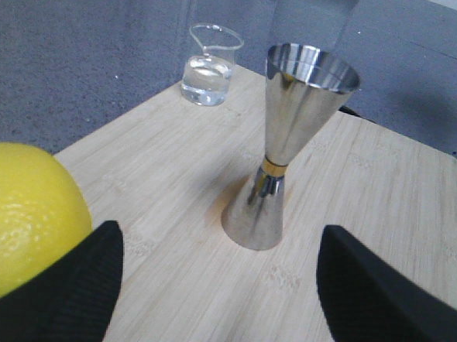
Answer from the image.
In this image, is the lemon near column 18, row 218 less than 14 centimeters from the tips of the fingers?
Yes.
The gripper needs to line up with the jigger near column 286, row 145; what side-to-side move does that take?
3.4 centimeters to the right.
From the tips of the fingers, how far forward along the approach axis is the jigger near column 286, row 145?
Roughly 8.9 centimeters.
